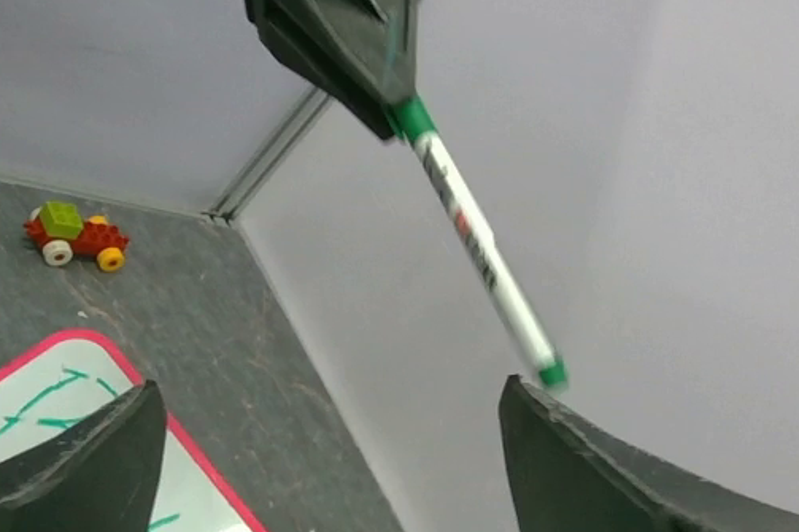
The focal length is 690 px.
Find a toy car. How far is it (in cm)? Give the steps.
Location: (65, 237)
Edges: (25, 231), (128, 240)
Span in pixels = √((128 - 25)² + (240 - 231)²) = 103 px
Actual span ≈ 10.7 cm
Distance from the camera = focal length × actual span / span in pixels = 690 × 10.7 / 103 = 71.7 cm
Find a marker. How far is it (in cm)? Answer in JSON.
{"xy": [412, 119], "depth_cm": 24.9}
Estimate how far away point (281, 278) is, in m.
0.993
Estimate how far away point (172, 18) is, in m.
0.769
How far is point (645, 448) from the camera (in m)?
0.693
